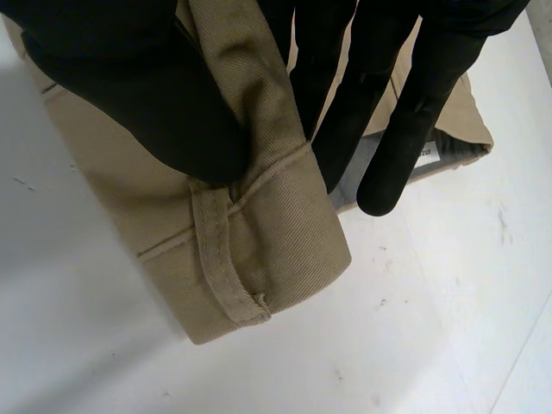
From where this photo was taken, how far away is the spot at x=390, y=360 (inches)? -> 8.2 in
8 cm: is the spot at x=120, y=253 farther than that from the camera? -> yep
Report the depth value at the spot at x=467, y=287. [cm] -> 27.8 cm
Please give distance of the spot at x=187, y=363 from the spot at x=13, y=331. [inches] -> 2.5 in
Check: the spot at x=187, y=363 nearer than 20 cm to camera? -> yep
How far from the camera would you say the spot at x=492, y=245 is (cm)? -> 31.8 cm
